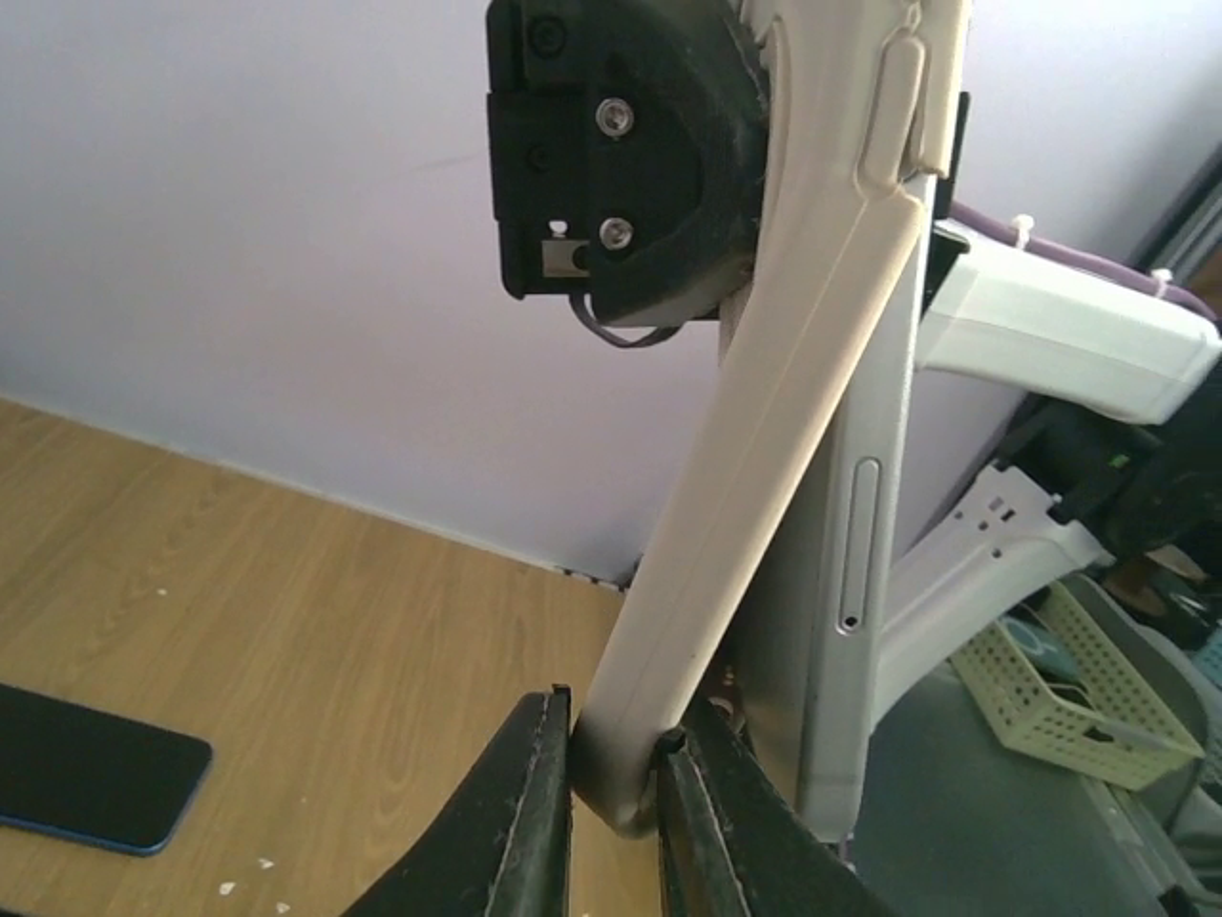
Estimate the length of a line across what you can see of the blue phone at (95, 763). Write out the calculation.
Actual size: about 7.2 cm
Edges: (76, 841), (108, 713)
Apparent size = sqrt((108 - 76)^2 + (841 - 713)^2) = 132 px
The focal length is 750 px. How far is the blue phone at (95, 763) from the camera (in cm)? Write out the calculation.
Depth = focal length * actual size / apparent size = 750 * 7.2 / 132 = 40.9 cm
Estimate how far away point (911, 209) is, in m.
0.07
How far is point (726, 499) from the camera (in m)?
0.08
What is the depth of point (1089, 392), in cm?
34.1
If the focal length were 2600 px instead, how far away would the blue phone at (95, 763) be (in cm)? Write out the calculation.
Depth = focal length * actual size / apparent size = 2600 * 7.2 / 132 = 141.8 cm
